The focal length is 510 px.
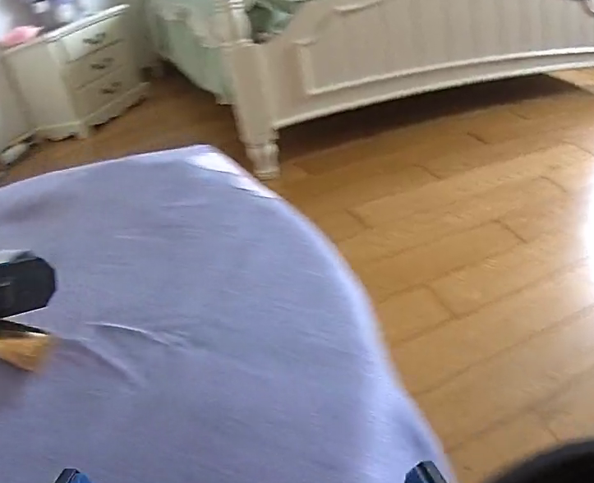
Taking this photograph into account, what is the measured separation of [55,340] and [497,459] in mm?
697

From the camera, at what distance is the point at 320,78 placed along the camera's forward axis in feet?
5.060

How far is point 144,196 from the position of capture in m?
0.328

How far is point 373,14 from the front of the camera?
1.502m

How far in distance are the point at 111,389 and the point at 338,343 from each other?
0.095 m

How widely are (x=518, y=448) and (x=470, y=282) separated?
0.416 metres

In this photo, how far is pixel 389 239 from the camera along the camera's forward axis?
1.226m

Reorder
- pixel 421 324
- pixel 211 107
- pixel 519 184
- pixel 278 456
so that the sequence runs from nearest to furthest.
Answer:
pixel 278 456 → pixel 421 324 → pixel 519 184 → pixel 211 107

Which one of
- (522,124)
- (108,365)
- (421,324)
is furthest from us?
(522,124)

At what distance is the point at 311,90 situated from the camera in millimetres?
1551

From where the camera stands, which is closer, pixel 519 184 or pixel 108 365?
pixel 108 365

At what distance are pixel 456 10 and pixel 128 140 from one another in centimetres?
151.5

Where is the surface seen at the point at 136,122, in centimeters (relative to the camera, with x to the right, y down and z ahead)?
(-79.2, -62.9, 244.8)

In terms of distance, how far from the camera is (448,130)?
1.742 metres

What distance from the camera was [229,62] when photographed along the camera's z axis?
139.0 cm

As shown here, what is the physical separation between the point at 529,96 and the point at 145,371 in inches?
86.96

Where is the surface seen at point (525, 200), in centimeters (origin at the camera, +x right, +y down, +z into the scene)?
(62.7, -13.5, 129.7)

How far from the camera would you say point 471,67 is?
5.697 ft

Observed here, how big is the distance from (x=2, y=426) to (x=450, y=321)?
0.892 metres

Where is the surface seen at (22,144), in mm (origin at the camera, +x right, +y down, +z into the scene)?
(-1469, -598, 2460)

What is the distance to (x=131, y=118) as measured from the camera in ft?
8.344

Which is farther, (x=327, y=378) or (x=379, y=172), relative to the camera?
(x=379, y=172)

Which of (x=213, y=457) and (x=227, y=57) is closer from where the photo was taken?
(x=213, y=457)
